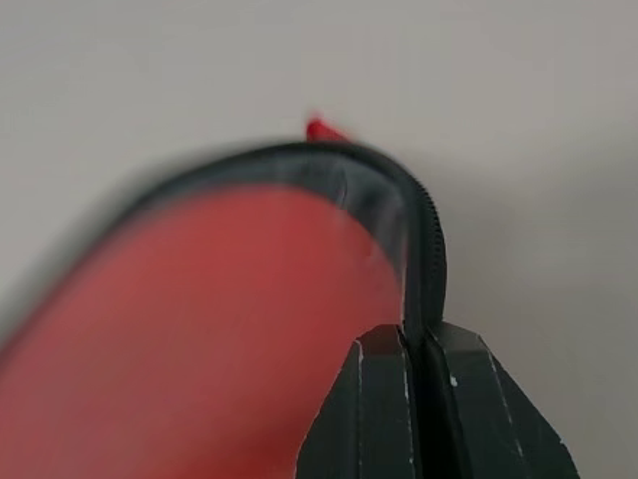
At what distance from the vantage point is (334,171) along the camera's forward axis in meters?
0.143

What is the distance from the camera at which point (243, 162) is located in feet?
0.546

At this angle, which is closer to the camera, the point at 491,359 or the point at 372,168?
the point at 491,359

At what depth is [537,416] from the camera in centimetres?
6.8

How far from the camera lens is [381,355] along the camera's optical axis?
7.9cm

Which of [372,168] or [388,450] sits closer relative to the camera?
[388,450]

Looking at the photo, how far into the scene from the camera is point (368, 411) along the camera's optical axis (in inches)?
2.71

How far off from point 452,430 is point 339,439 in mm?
14

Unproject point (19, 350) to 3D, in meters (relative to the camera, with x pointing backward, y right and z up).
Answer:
(-0.188, -0.098, -0.037)

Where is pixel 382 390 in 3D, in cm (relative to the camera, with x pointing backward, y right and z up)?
(-7.2, 0.8, -1.9)

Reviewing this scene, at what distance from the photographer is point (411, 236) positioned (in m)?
0.106

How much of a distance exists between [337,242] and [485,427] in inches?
2.75

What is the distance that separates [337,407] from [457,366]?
0.67 inches

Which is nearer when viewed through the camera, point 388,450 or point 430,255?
point 388,450

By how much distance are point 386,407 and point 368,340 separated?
1.7 cm

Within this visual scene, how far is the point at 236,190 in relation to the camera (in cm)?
16.3

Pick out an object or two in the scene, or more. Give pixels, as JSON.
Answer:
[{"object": "case", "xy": [175, 366]}]

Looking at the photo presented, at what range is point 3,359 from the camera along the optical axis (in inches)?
7.48
